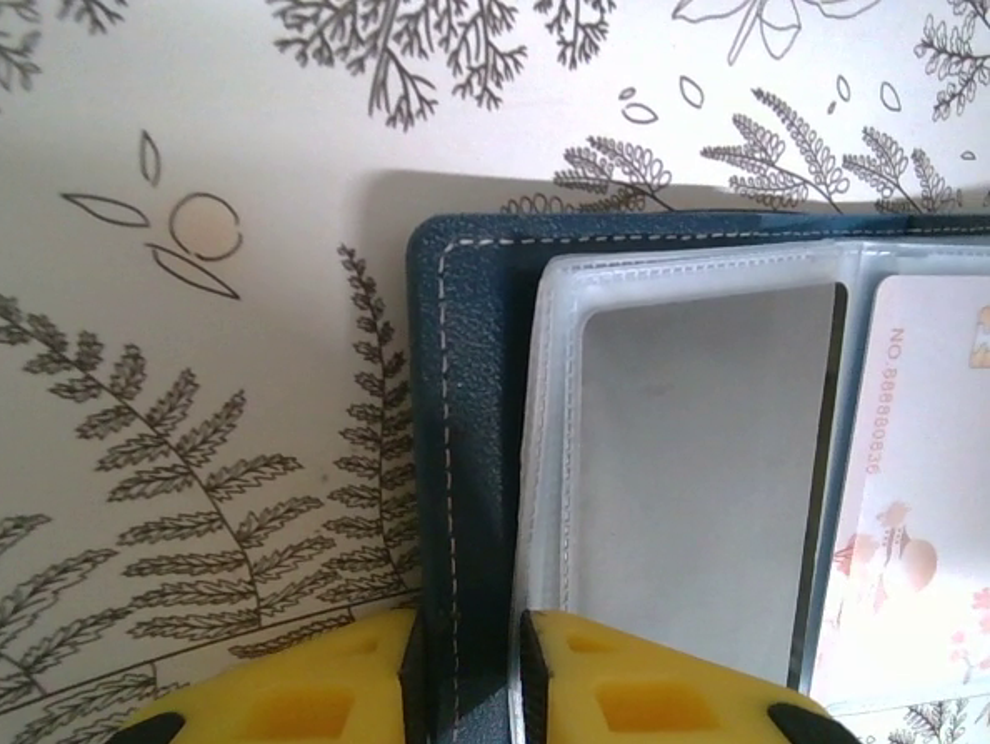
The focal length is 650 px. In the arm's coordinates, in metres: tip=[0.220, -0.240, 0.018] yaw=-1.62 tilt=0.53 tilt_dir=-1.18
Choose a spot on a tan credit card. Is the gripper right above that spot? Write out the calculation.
Tan credit card: at (907, 616)
Spot straight below the gripper: (474, 639)
Offset right in the image ≈ 0.096 m
Offset up in the image ≈ -0.020 m (measured parallel to the ground, though from here the point appears above the landing spot)
Image right, in the arm's axes = (cos(yaw), sin(yaw)) = (cos(-1.62), sin(-1.62)) = (-0.049, -0.999)
Image up, in the arm's axes = (-sin(yaw), cos(yaw)) = (0.999, -0.049)
Move = offset right × image right + offset up × image up = 0.096 × (-0.049, -0.999) + (-0.020) × (0.999, -0.049) = (-0.025, -0.095) m
New position = tip + move = (0.220, -0.240) + (-0.025, -0.095) = (0.195, -0.335) m
Length of the move = √((-0.025)² + (-0.095)²) = 0.098 m
Lined up (within 0.02 m)? 0.098 ≥ 0.02, so no
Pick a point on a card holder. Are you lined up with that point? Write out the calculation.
Card holder: at (695, 376)
Spot straight below the gripper: (474, 639)
Offset right in the image ≈ 0.033 m
Offset up in the image ≈ 0.037 m
Image right, in the arm's axes = (cos(yaw), sin(yaw)) = (cos(-1.62), sin(-1.62)) = (-0.049, -0.999)
Image up, in the arm's axes = (-sin(yaw), cos(yaw)) = (0.999, -0.049)
Move = offset right × image right + offset up × image up = 0.033 × (-0.049, -0.999) + 0.037 × (0.999, -0.049) = (0.035, -0.035) m
New position = tip + move = (0.220, -0.240) + (0.035, -0.035) = (0.255, -0.275) m
Length of the move = √(0.035² + (-0.035)²) = 0.049 m
Lined up (within 0.02 m)? 0.049 ≥ 0.02, so no
